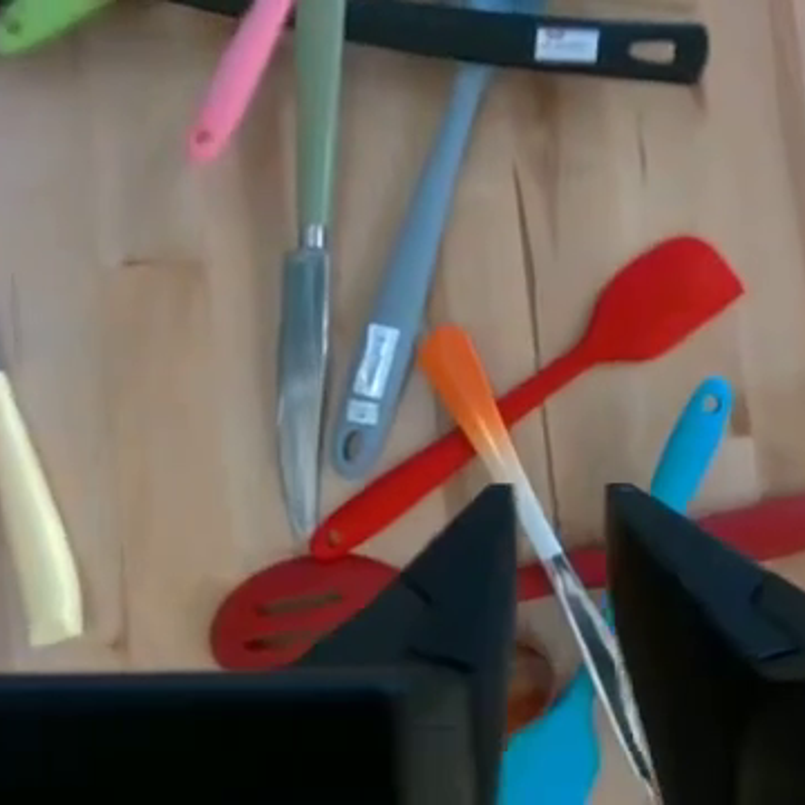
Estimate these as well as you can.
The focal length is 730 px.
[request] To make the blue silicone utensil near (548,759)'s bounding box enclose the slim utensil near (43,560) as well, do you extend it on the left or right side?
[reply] Left.
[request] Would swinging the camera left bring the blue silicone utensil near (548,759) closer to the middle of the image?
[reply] No.
